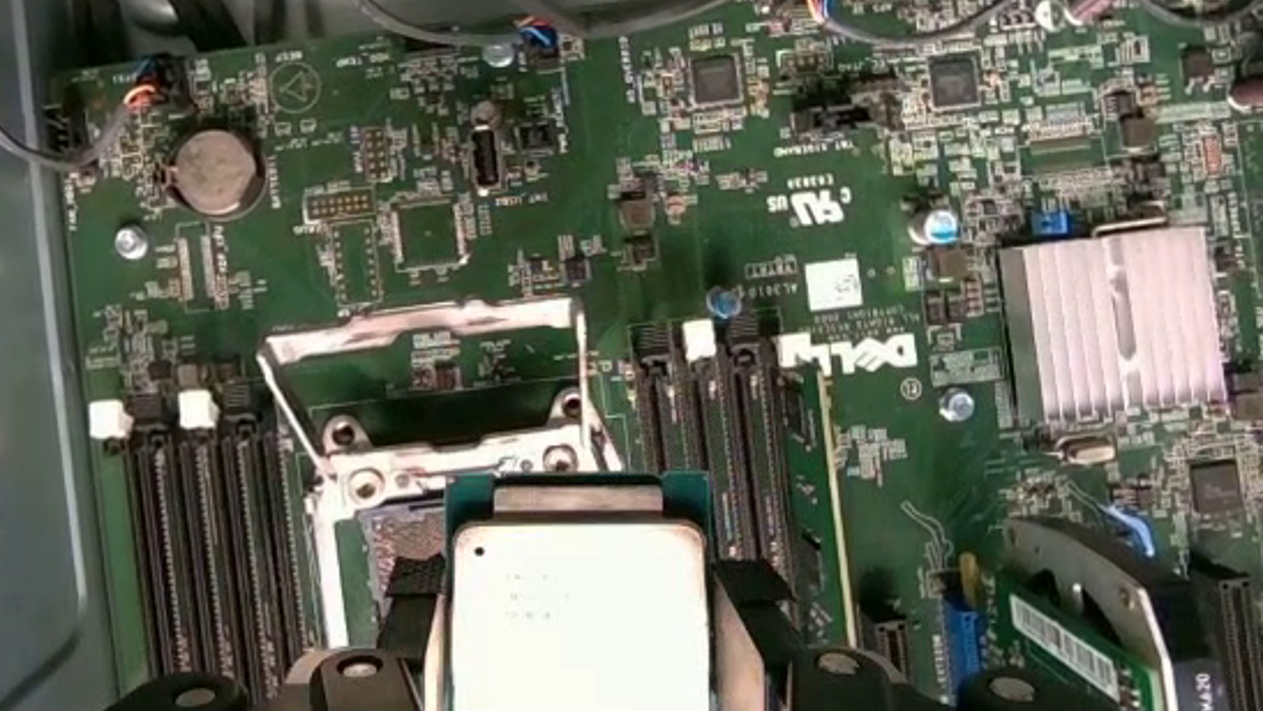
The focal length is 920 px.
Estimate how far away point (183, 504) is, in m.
0.218
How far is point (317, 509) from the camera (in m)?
0.219
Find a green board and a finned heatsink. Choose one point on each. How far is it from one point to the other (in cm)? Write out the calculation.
Green board: pixel (372, 218), depth ≈ 22.3 cm
Finned heatsink: pixel (1111, 317), depth ≈ 21.0 cm
Difference across the image ≈ 17.5 cm
Depth difference = 22.3 - 21.0 = 1.3 cm
Distance = sqrt(difference across the image^2 + depth difference^2) = sqrt(17.5^2 + 1.3^2) = 17.5 cm
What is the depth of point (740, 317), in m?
0.214
